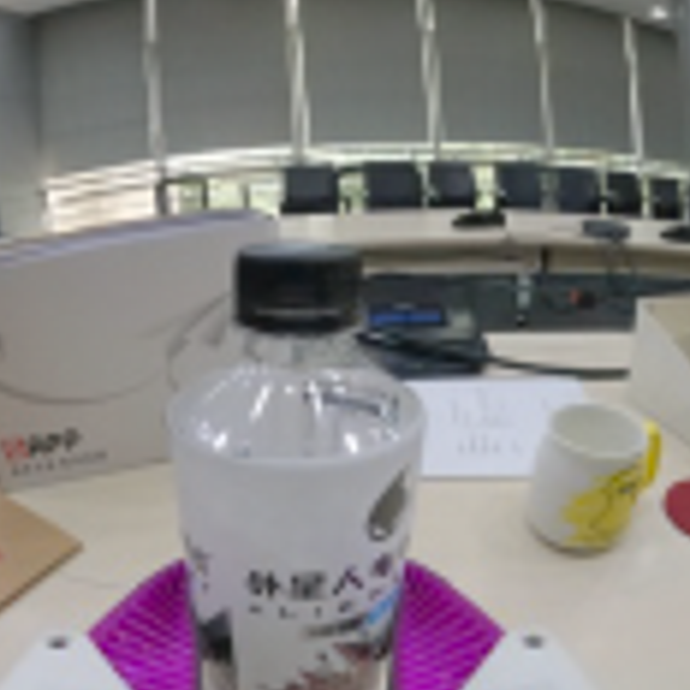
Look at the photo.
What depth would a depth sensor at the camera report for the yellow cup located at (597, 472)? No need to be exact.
Looking through the camera, the yellow cup located at (597, 472) is about 1ft away.
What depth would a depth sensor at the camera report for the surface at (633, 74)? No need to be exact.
Looking through the camera, the surface at (633, 74) is about 16ft away.
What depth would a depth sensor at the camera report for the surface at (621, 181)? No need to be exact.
Looking through the camera, the surface at (621, 181) is about 16ft away.
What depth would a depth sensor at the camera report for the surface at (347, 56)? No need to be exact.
Looking through the camera, the surface at (347, 56) is about 15ft away.
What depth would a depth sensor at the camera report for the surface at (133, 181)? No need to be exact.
Looking through the camera, the surface at (133, 181) is about 16ft away.
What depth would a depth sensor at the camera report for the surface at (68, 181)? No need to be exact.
Looking through the camera, the surface at (68, 181) is about 15ft away.
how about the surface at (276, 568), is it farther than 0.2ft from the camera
yep
